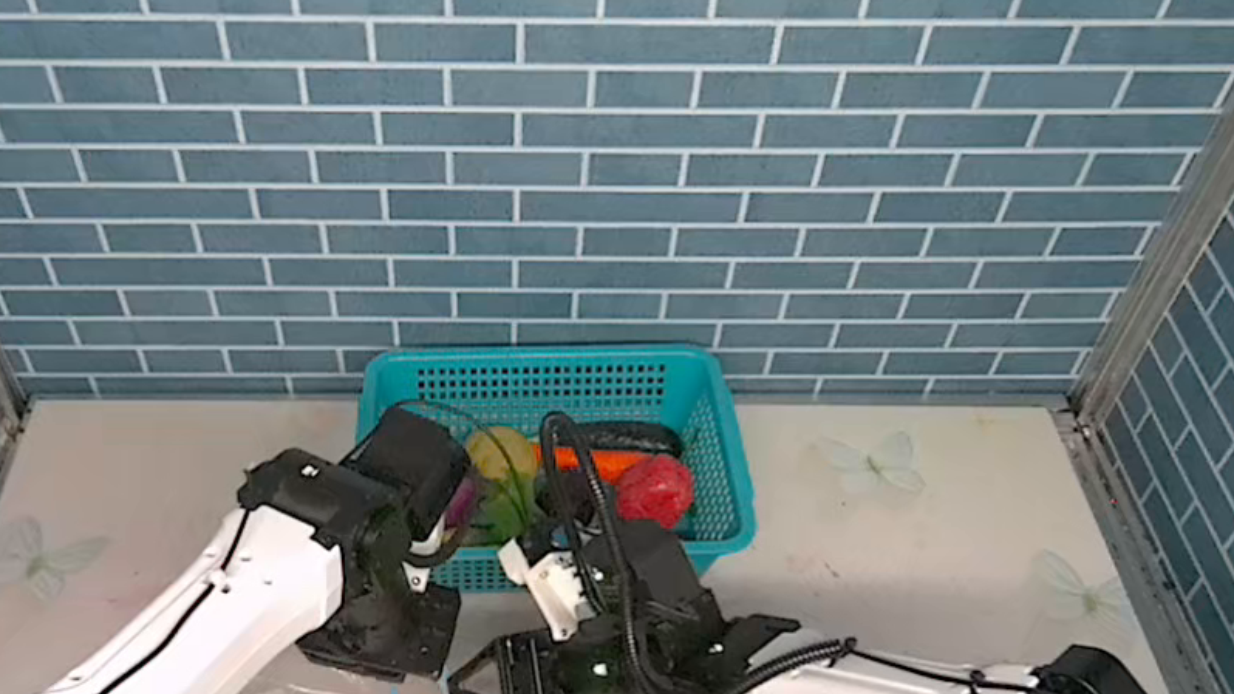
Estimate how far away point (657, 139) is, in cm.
102.4
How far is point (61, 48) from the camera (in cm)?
94.9
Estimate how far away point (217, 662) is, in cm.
53.0
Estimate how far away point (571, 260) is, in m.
1.133
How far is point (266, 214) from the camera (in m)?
1.085
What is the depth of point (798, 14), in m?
0.938
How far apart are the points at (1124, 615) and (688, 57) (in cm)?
65.2
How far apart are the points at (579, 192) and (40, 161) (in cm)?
49.9
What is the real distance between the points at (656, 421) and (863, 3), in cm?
43.4
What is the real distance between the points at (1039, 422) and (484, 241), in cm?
63.6
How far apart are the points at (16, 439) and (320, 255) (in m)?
0.406
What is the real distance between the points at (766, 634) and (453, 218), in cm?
55.4
